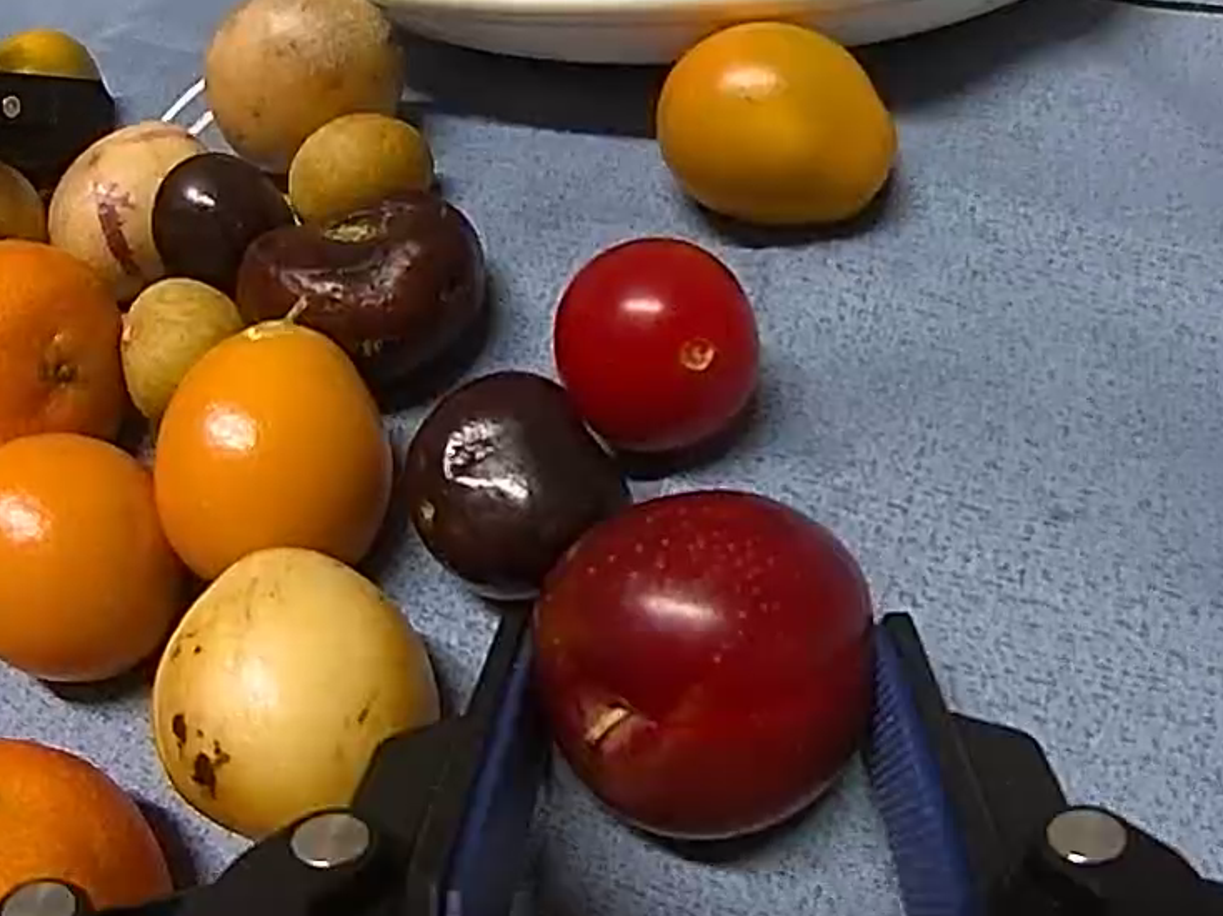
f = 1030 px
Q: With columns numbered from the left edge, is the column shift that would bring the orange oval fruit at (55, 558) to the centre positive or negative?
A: positive
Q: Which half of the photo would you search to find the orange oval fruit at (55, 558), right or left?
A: left
